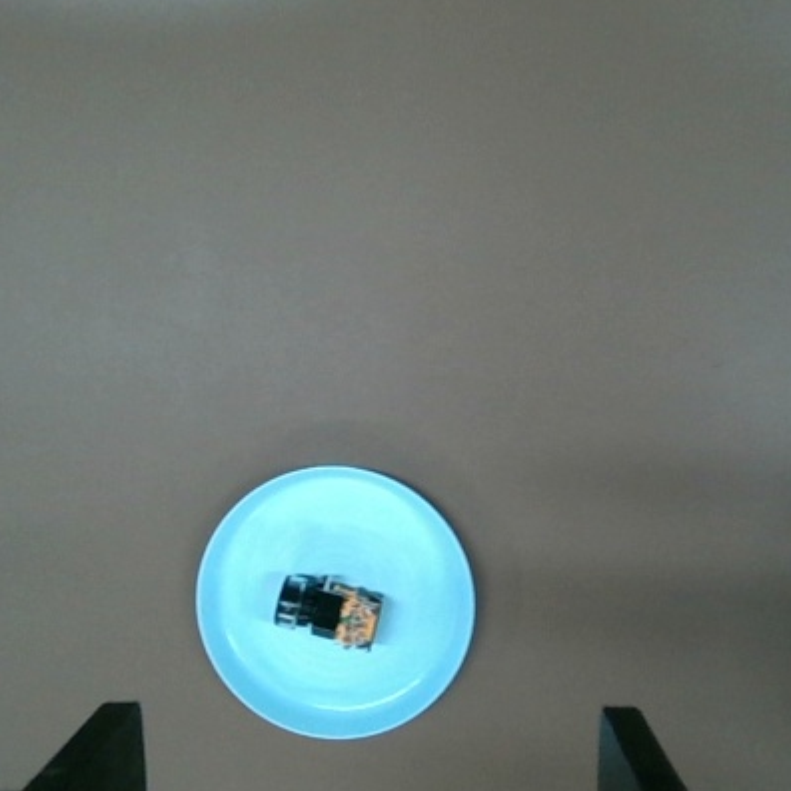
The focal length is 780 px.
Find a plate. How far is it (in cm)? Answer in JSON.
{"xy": [414, 548], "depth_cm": 52.5}
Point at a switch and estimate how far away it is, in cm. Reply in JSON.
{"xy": [330, 614], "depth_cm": 50.5}
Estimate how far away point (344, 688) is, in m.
0.536
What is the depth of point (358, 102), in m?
0.509
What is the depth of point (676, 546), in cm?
52.0
